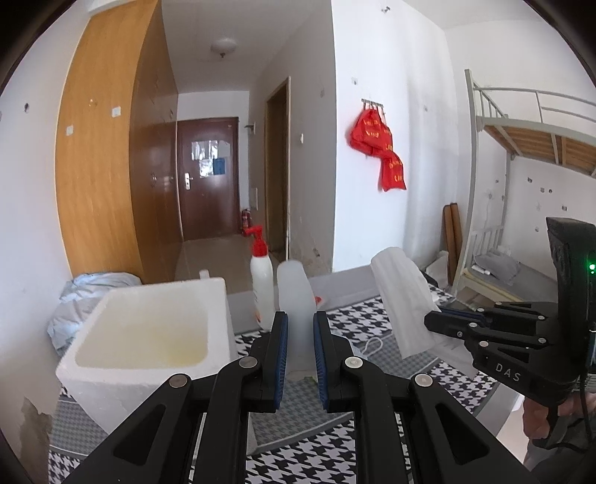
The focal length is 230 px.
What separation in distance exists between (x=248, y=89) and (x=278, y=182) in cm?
200.9

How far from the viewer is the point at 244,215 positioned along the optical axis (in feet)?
12.118

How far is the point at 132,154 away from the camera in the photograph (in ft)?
3.295

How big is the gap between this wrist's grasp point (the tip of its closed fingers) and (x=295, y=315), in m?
0.004

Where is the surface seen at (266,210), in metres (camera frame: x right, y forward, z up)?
(-0.433, 2.903, 0.637)

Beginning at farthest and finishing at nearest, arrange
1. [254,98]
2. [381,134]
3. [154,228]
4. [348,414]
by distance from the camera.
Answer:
[254,98], [154,228], [381,134], [348,414]

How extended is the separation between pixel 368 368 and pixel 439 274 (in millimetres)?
2236

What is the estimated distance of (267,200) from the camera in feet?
9.172

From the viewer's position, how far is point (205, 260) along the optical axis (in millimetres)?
2754

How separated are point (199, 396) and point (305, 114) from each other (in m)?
1.955

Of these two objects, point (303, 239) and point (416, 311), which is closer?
point (416, 311)

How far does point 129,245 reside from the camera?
1.102 metres

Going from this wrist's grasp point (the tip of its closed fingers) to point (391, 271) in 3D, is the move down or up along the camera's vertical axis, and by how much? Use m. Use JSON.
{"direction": "up", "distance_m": 0.022}

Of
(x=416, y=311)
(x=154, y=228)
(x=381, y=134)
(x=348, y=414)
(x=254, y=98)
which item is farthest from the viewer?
(x=254, y=98)

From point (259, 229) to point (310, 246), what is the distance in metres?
1.526

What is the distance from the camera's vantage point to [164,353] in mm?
279

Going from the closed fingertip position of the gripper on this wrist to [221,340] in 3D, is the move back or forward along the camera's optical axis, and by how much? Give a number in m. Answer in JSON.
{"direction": "forward", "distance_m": 0.045}

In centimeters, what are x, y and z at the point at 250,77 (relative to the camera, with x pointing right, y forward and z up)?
(-72.6, 254.5, 268.0)

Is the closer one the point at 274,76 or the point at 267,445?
the point at 267,445

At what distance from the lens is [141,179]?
4.078 feet

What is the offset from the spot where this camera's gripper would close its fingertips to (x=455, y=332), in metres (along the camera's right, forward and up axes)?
(0.125, 0.015, -0.024)

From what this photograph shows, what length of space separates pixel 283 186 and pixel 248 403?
2.875 meters

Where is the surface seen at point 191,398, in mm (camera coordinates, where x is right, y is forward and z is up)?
(-38, 63, -48)

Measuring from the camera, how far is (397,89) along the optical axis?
1.323m

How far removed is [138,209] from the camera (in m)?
1.163

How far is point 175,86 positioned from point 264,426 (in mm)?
3739

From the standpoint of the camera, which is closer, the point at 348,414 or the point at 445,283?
the point at 348,414
